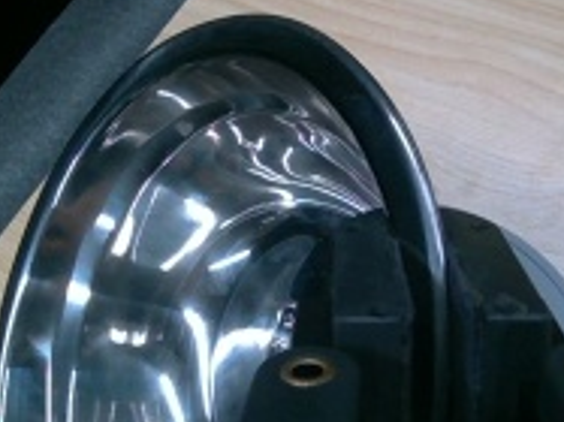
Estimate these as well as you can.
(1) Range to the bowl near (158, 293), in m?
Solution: 0.181 m.
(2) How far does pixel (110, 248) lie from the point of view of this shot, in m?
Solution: 0.184 m.
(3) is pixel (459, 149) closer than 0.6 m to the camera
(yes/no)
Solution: Yes.
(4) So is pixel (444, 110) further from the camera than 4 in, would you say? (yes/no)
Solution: Yes.
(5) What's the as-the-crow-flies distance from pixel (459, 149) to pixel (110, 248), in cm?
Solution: 15.1 cm.
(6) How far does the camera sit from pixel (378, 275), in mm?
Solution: 86 mm.
